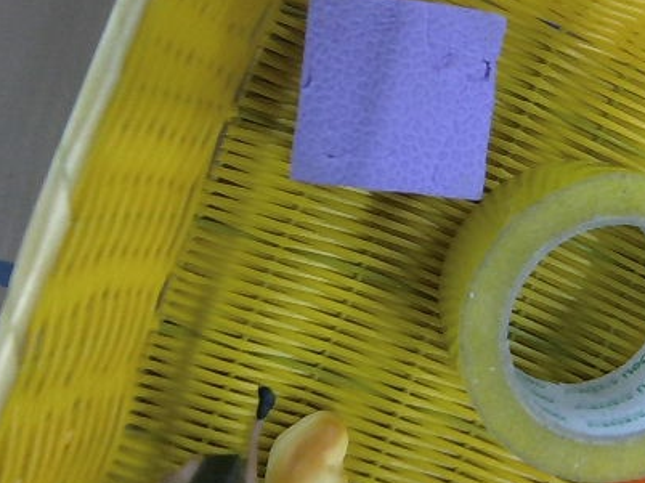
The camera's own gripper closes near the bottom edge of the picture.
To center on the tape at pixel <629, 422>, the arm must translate right.
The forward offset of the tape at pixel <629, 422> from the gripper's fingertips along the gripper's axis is 11cm.
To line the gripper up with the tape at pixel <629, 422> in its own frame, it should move 7cm right and 4cm down.
